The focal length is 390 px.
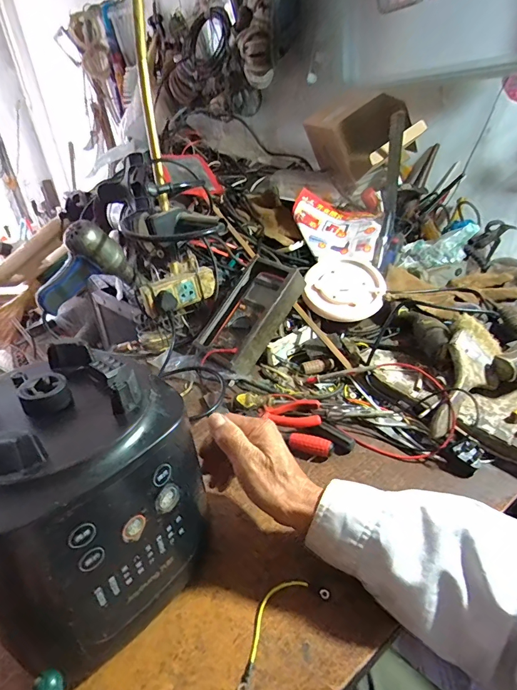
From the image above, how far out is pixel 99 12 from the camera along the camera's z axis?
1.954 metres

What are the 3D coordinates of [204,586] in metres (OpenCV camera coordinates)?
(-0.052, 0.235, 0.379)

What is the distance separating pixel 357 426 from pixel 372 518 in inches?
8.76

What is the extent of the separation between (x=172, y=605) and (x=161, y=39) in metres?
2.106

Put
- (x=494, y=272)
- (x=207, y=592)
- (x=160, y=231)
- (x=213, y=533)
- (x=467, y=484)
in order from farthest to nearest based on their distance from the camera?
(x=494, y=272) > (x=160, y=231) > (x=467, y=484) > (x=213, y=533) > (x=207, y=592)

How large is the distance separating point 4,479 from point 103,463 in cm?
5.7

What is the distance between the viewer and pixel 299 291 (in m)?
0.687

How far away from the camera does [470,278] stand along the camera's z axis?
789mm

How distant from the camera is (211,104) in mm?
1465

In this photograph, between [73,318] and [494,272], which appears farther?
[73,318]

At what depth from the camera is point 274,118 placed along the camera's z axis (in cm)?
137.5

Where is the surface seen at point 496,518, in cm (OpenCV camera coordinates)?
(20.9, 15.3, 34.3)

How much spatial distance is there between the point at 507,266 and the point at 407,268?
210mm

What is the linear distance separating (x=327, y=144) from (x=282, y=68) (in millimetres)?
477

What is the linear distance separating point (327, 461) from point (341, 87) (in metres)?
1.023

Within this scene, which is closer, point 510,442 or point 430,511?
point 430,511

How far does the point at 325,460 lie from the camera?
500 millimetres

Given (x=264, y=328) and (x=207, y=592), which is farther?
(x=264, y=328)

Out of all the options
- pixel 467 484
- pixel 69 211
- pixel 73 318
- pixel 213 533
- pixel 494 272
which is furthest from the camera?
pixel 73 318

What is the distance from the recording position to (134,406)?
11.67 inches

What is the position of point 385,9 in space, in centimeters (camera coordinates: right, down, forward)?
(29.5, -78.0, 90.4)

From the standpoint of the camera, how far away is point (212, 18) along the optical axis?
1.301 m

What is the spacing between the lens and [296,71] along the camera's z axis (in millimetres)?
1212
